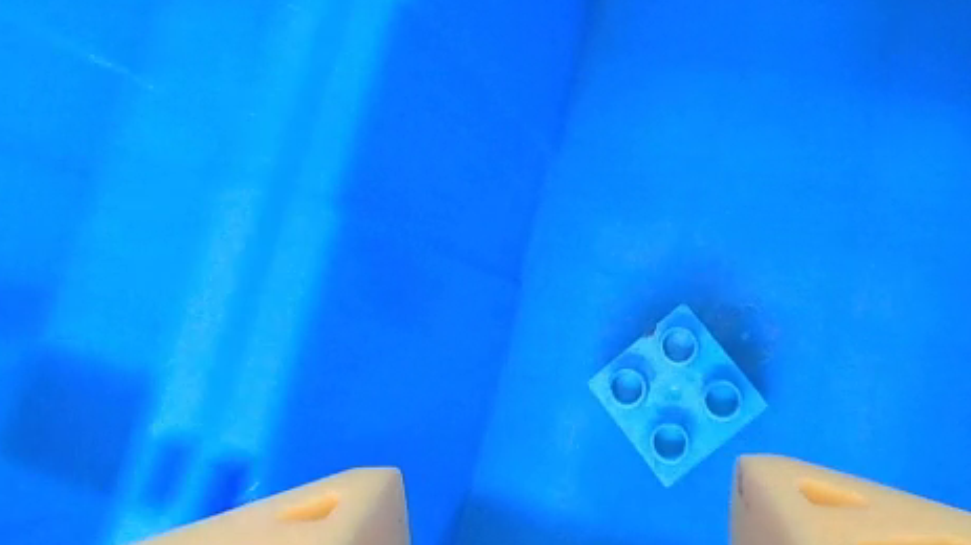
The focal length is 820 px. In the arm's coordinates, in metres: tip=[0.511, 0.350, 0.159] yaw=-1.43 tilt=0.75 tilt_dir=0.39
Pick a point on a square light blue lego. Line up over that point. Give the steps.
Square light blue lego: at (674, 393)
Going straight down, the gripper lands at: (669, 458)
Error right in the picture: about 0.001 m
Error up in the picture: about 0.015 m
Picture right, in the arm's axes = (cos(yaw), sin(yaw)) = (cos(-1.43), sin(-1.43)) = (0.140, -0.990)
Picture up, in the arm's axes = (-sin(yaw), cos(yaw)) = (0.990, 0.140)
Move = error right * picture right + error up * picture up = 0.001 * (0.140, -0.990) + 0.015 * (0.990, 0.140) = (0.015, 0.001) m
New position = tip + move = (0.511, 0.350) + (0.015, 0.001) = (0.526, 0.351) m
Distance to move = sqrt(0.015^2 + 0.001^2) = 0.015 m
Already lined up (within 0.02 m)? 0.015 < 0.02, so yes
